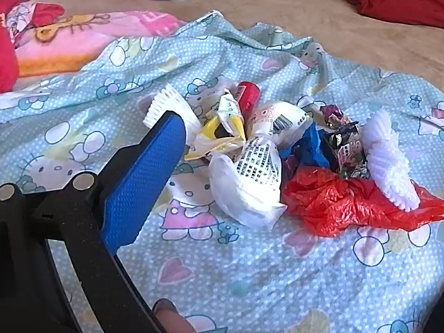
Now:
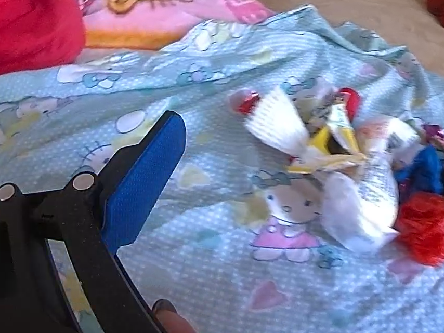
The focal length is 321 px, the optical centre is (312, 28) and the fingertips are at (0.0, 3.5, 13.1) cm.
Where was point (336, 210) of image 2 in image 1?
[220, 187]
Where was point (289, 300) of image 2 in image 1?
[193, 273]
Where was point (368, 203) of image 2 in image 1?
[248, 179]
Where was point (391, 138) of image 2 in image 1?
[278, 121]
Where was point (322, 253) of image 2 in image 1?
[220, 230]
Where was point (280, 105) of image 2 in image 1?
[172, 102]
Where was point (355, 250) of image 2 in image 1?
[252, 226]
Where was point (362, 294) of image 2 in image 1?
[259, 266]
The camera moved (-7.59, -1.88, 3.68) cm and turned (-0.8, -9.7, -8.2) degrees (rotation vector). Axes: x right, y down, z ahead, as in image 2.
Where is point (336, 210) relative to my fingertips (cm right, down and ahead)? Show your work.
Same point in image 1: (220, 187)
Lens distortion: too large to triangulate
Depth by eye: about 22.9 cm
Right of the camera: about 2.0 cm
Down from the camera: about 14.7 cm
Offset = (right, down, depth) - fingertips = (2.0, 14.7, 22.9) - (0.0, 3.5, 13.1) = (2.0, 11.2, 9.8) cm
Would closing now pinch that exact spot? no
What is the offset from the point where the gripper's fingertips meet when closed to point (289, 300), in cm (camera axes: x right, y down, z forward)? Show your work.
Same point in image 1: (193, 273)
Lens distortion: too large to triangulate
Depth by eye: about 17.8 cm
Right of the camera: about -1.8 cm
Down from the camera: about 20.7 cm
Offset = (right, down, depth) - fingertips = (-1.8, 20.7, 17.8) - (0.0, 3.5, 13.1) = (-1.8, 17.2, 4.7) cm
Would closing now pinch that exact spot? no
